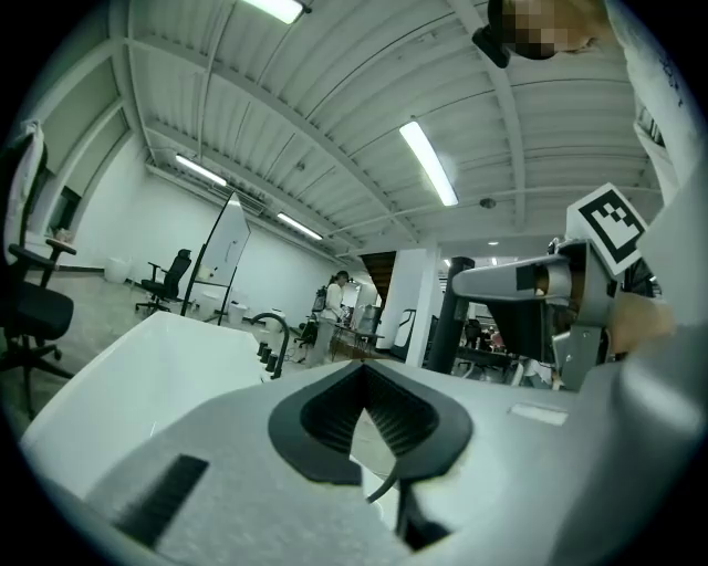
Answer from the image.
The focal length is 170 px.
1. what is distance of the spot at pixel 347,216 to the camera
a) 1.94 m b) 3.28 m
b)
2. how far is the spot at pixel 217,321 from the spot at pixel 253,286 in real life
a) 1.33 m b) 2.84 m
a)
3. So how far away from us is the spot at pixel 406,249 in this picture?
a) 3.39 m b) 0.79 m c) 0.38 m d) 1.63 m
a)
